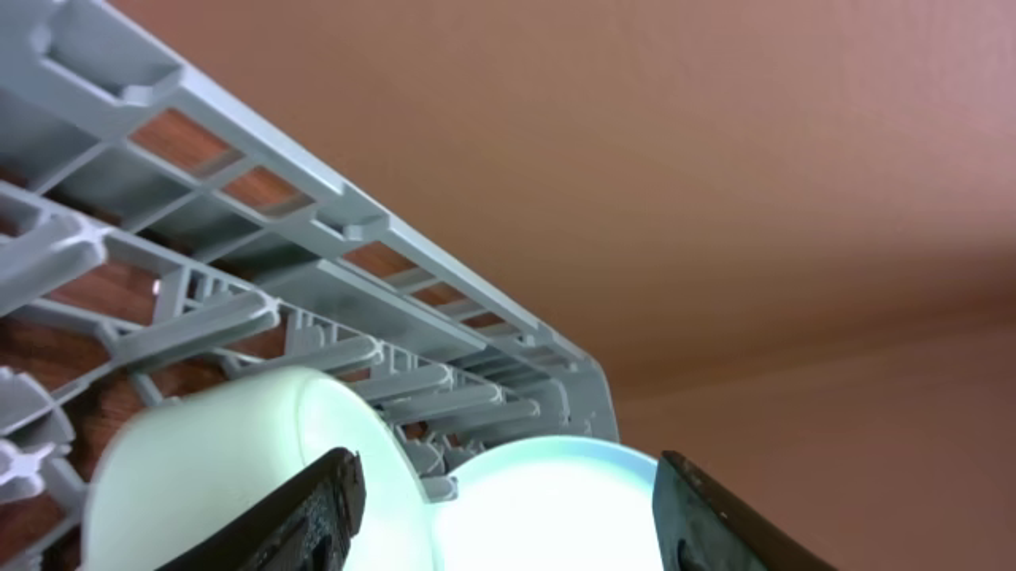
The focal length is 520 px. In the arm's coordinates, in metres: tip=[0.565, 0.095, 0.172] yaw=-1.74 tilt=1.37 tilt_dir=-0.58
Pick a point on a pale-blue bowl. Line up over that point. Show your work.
Pale-blue bowl: at (192, 467)
Spot straight below the gripper: (132, 533)
Offset right in the image ≈ 0.003 m
Offset up in the image ≈ 0.017 m
Image right, in the arm's axes = (cos(yaw), sin(yaw)) = (cos(-1.74), sin(-1.74)) = (-0.168, -0.986)
Image up, in the arm's axes = (-sin(yaw), cos(yaw)) = (0.986, -0.168)
Move = offset right × image right + offset up × image up = 0.003 × (-0.168, -0.986) + 0.017 × (0.986, -0.168) = (0.016, -0.006) m
Goal = tip + move = (0.565, 0.095) + (0.016, -0.006) = (0.581, 0.089) m
Distance to move = √(0.016² + (-0.006)²) = 0.017 m
Lined up before the move (within 0.02 m)? 0.017 < 0.02, so yes
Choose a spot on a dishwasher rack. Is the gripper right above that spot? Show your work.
Dishwasher rack: at (240, 176)
Spot straight below the gripper: (132, 533)
Offset right in the image ≈ -0.023 m, ignoring height (the point only appears right of the landing spot because of the viewpoint)
Offset up in the image ≈ 0.115 m
Image right, in the arm's axes = (cos(yaw), sin(yaw)) = (cos(-1.74), sin(-1.74)) = (-0.168, -0.986)
Image up, in the arm's axes = (-sin(yaw), cos(yaw)) = (0.986, -0.168)
Move = offset right × image right + offset up × image up = -0.023 × (-0.168, -0.986) + 0.115 × (0.986, -0.168) = (0.117, 0.003) m
Goal = tip + move = (0.565, 0.095) + (0.117, 0.003) = (0.682, 0.098) m
Distance to move = √(0.117² + 0.003²) = 0.117 m
Lined up (within 0.02 m)? 0.117 ≥ 0.02, so no
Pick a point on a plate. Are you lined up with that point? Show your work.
Plate: at (548, 508)
Spot straight below the gripper: (132, 533)
Offset right in the image ≈ 0.177 m
Offset up in the image ≈ 0.046 m
Image right, in the arm's axes = (cos(yaw), sin(yaw)) = (cos(-1.74), sin(-1.74)) = (-0.168, -0.986)
Image up, in the arm's axes = (-sin(yaw), cos(yaw)) = (0.986, -0.168)
Move = offset right × image right + offset up × image up = 0.177 × (-0.168, -0.986) + 0.046 × (0.986, -0.168) = (0.016, -0.182) m
Goal = tip + move = (0.565, 0.095) + (0.016, -0.182) = (0.581, -0.087) m
Distance to move = √(0.016² + (-0.182)²) = 0.183 m
Lined up (within 0.02 m)? 0.183 ≥ 0.02, so no
